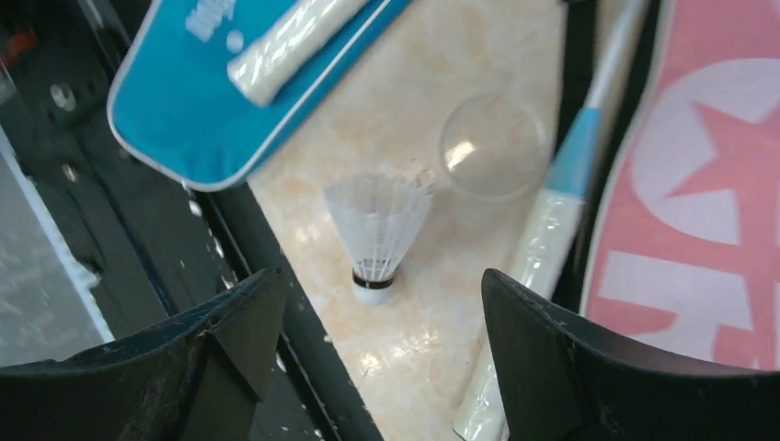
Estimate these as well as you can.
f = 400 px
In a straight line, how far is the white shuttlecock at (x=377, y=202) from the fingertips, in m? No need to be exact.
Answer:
0.11 m
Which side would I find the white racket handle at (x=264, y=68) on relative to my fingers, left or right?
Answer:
Left
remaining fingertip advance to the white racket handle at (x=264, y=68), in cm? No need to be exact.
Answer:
14 cm
